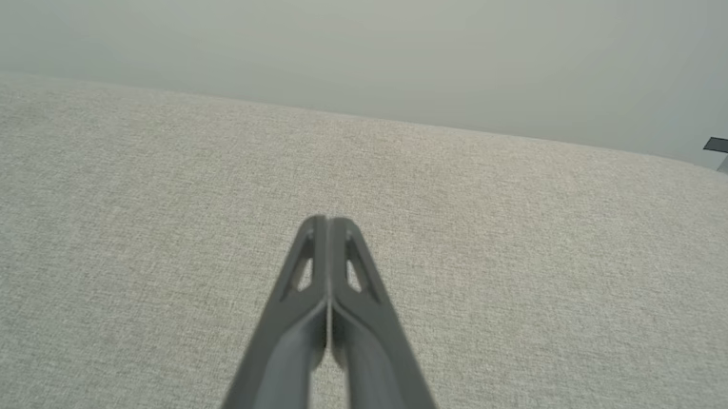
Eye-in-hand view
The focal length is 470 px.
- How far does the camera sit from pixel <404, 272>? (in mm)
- 292 millimeters
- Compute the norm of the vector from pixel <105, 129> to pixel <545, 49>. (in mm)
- 529 millimeters
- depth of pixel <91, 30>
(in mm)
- 654 millimeters
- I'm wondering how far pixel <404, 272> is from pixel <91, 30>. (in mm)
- 645 millimeters
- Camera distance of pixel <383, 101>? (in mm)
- 682 millimeters
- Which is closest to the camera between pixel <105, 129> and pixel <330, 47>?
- pixel <105, 129>
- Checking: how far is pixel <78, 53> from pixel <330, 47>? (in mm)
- 407 millimeters
